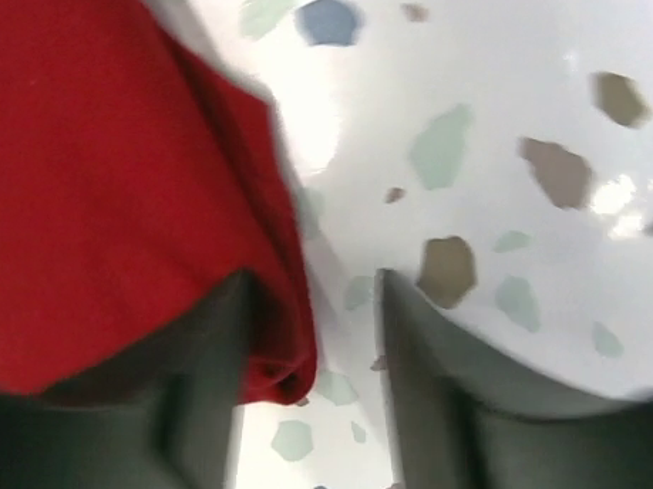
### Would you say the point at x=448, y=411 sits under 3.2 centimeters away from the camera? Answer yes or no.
no

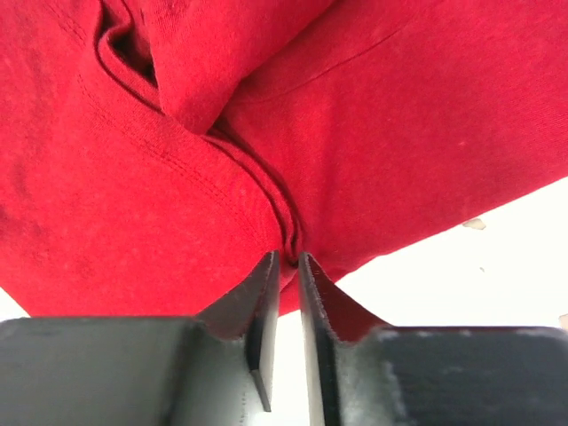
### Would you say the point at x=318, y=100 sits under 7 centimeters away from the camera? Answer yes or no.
no

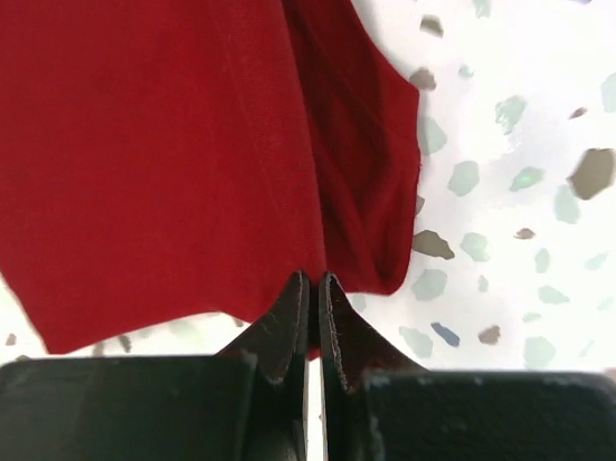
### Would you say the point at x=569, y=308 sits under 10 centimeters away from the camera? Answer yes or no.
no

